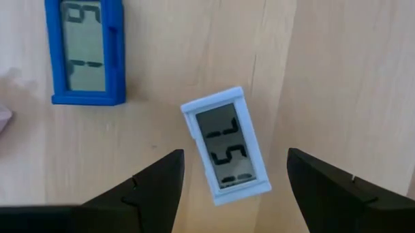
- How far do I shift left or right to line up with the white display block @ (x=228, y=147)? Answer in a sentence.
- To line the gripper up with the white display block @ (x=228, y=147), it needs to move 0.4cm left.
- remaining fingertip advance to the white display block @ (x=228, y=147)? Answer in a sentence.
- Projected onto the approach axis, the distance from the fingertips to the white display block @ (x=228, y=147) comes to 1.6cm.
